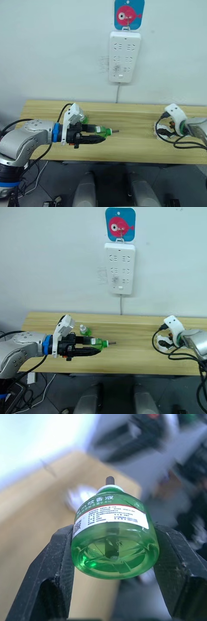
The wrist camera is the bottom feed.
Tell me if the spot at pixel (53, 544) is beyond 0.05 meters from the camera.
Yep.
